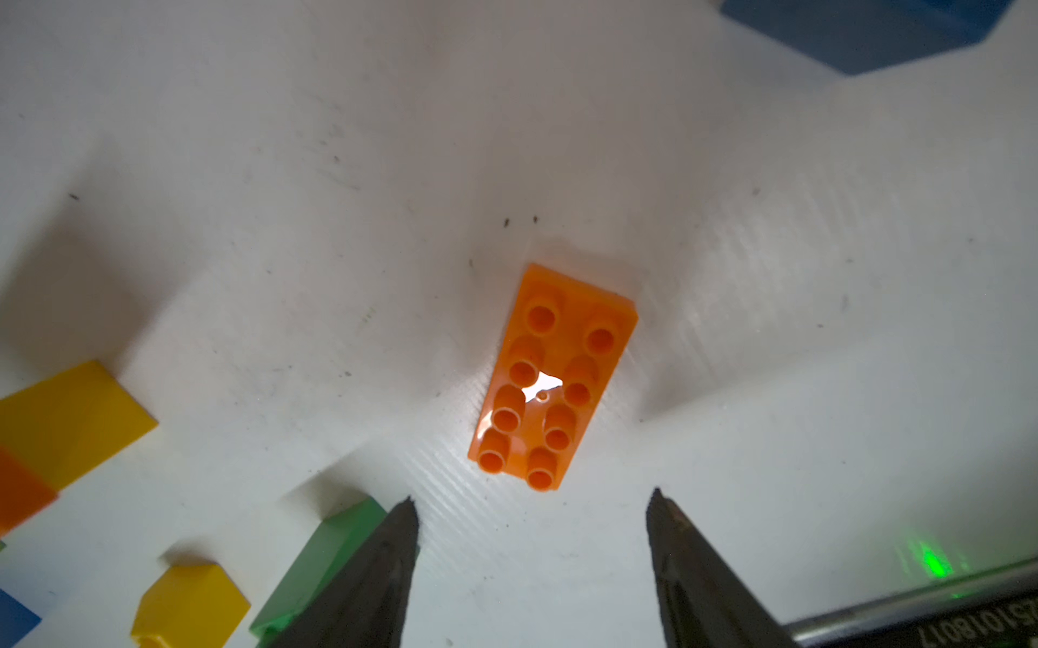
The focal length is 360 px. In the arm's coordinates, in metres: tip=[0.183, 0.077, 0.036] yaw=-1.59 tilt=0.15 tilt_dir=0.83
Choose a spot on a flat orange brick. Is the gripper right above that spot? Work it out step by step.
Flat orange brick: at (554, 376)
Where the gripper would land: (534, 457)
Gap right in the picture ≈ 0.005 m
Gap up in the picture ≈ 0.027 m
Picture right, in the arm's axes = (cos(yaw), sin(yaw)) = (cos(-1.59), sin(-1.59)) = (-0.019, -1.000)
Picture up, in the arm's axes = (-sin(yaw), cos(yaw)) = (1.000, -0.019)
Move = gap right * picture right + gap up * picture up = 0.005 * (-0.019, -1.000) + 0.027 * (1.000, -0.019) = (0.027, -0.006) m
Goal = tip + move = (0.183, 0.077) + (0.027, -0.006) = (0.210, 0.071) m
Distance to move = sqrt(0.027^2 + (-0.006)^2) = 0.028 m
Lined up (within 0.02 m)? 0.028 >= 0.02, so no
